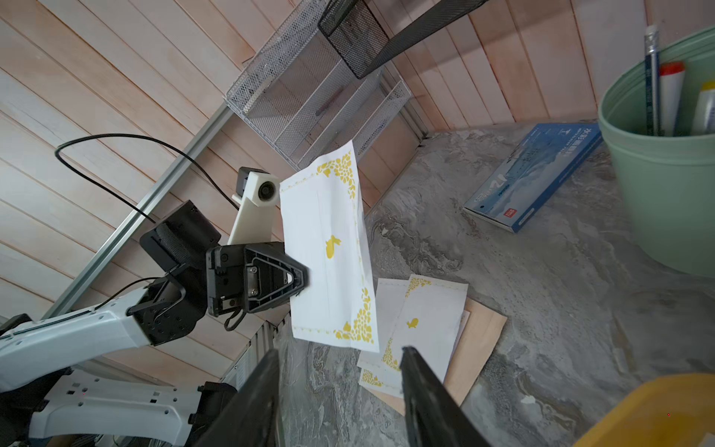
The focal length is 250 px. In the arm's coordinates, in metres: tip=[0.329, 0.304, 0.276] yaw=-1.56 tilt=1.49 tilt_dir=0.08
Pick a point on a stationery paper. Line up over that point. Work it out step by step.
Stationery paper: at (333, 317)
Spot straight below the gripper: below the picture
Offset right in the picture ≈ -0.060 m
Offset up in the picture ≈ 0.080 m
Picture right, in the arm's axes = (cos(yaw), sin(yaw)) = (cos(-1.56), sin(-1.56)) = (0.011, -1.000)
Picture up, in the arm's axes = (-sin(yaw), cos(yaw)) = (1.000, 0.011)
Move = offset right × picture right + offset up × picture up = -0.060 × (0.011, -1.000) + 0.080 × (1.000, 0.011) = (0.079, 0.061) m
Target = tip + move = (0.329, 0.304) + (0.079, 0.061) = (0.408, 0.365) m
Length of the move = √(0.079² + 0.061²) = 0.100 m
Lined up to begin with (within 0.02 m)? 0.100 ≥ 0.02, so no
